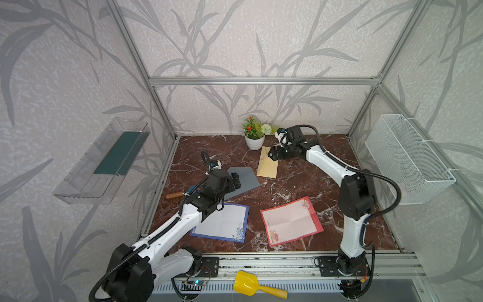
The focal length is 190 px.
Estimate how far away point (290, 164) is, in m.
1.082
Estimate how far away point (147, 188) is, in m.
0.992
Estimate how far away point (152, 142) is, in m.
1.042
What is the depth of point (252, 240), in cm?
82.0
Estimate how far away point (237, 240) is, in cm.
81.9
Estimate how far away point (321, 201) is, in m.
0.942
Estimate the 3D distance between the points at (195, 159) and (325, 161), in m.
0.770
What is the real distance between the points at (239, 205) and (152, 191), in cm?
51.2
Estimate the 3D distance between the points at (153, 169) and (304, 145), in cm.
83.9
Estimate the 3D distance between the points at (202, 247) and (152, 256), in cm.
42.6
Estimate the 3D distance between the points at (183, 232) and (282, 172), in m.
0.651
